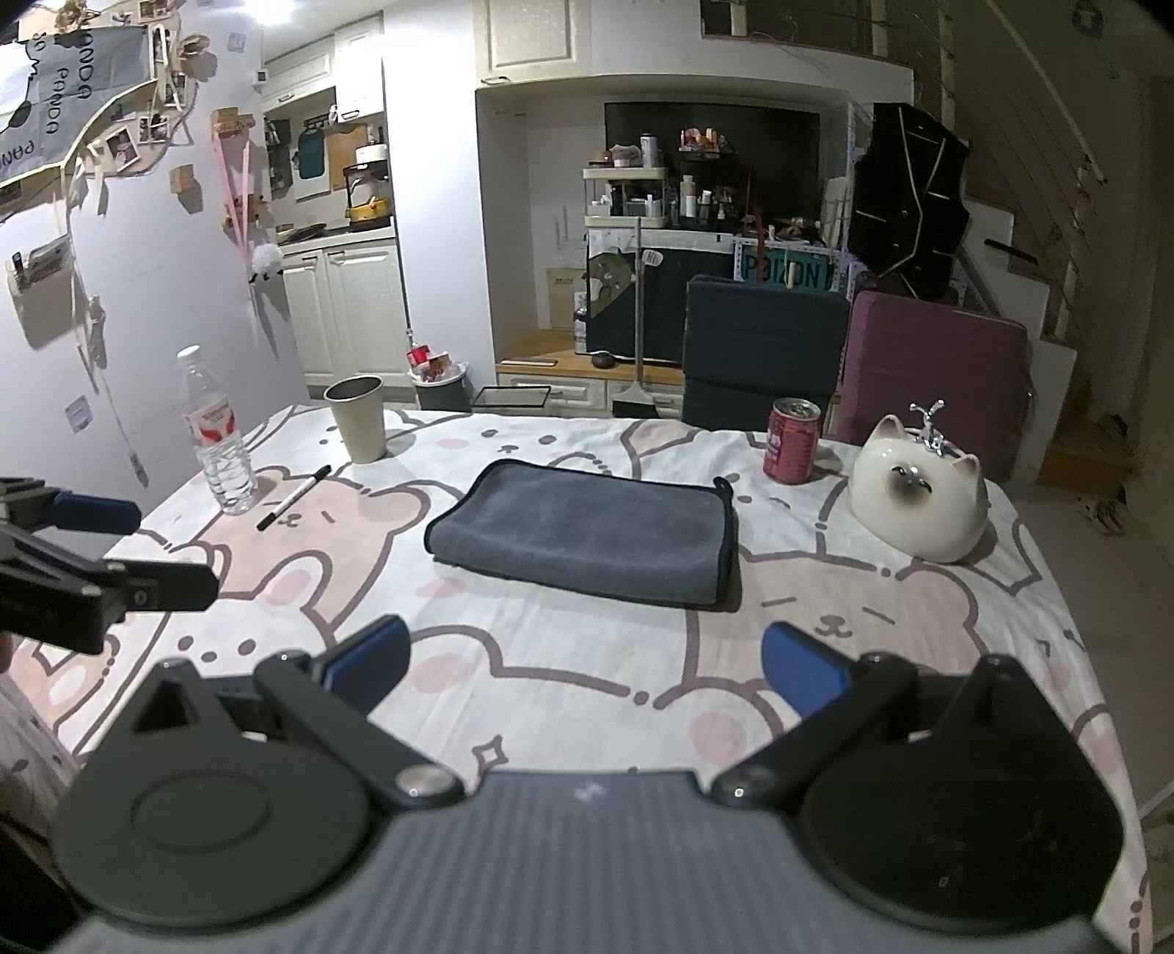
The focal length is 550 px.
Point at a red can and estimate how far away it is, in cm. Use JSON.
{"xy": [792, 432], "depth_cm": 60.1}
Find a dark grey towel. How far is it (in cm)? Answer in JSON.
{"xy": [596, 534], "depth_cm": 55.0}
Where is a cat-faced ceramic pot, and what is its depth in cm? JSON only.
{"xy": [919, 498], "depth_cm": 48.8}
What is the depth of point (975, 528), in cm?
47.2
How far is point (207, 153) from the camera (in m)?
0.788
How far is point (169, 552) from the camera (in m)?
0.543
